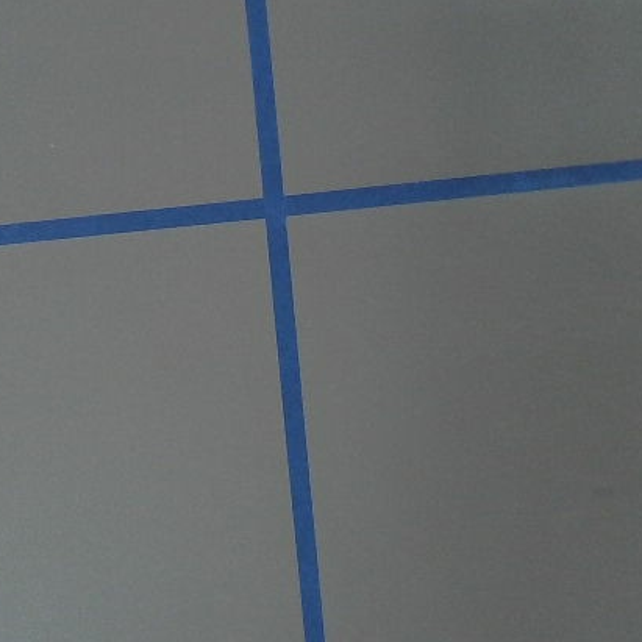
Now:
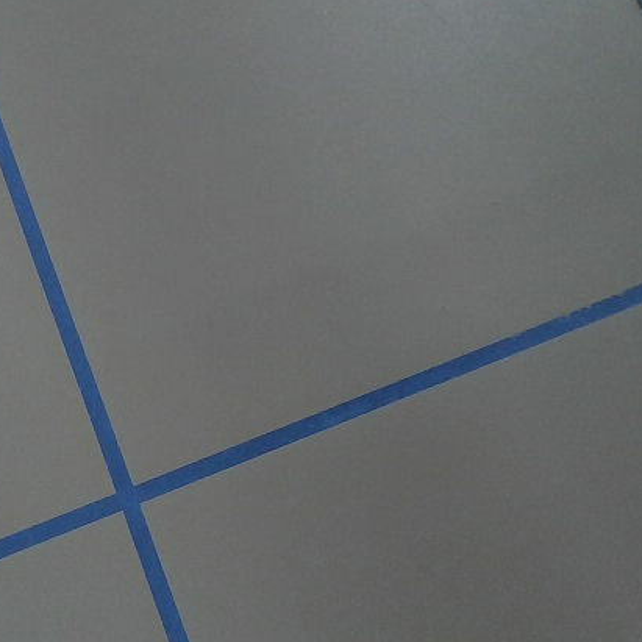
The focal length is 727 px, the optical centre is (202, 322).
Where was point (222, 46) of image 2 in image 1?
out of view
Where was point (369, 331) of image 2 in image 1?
[603, 95]
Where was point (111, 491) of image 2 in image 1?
[258, 195]
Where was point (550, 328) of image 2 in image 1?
out of view
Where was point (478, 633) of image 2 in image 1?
[604, 446]
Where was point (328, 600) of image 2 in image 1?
[458, 371]
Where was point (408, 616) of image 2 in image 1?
[537, 409]
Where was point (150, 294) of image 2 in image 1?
out of view
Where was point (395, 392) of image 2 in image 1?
[609, 173]
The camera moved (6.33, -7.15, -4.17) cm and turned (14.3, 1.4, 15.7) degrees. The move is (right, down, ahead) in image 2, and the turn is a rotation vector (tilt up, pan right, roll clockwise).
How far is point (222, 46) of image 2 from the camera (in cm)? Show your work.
In image 1: out of view, so can't triangulate
Depth by eye ≈ 45.3 cm
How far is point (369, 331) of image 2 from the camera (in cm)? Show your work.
In image 1: (603, 95)
Lens distortion: small
Corrected for the turn = (603, 95) rotated by (-14.3, -1.4, -15.7) degrees = (510, 194)
Shift in x = 510 − 369 = 141 px
Pixels from centre = 510 − 202 = 308 px
Depth = (focal length × move right − pixels from centre × move ahead) / shift = (727 × 6.33 − 308 × (-4.17)) / 141 = (4601.91 − (-1284.36)) / 141 = 5886.27 / 141 = 41.7 cm
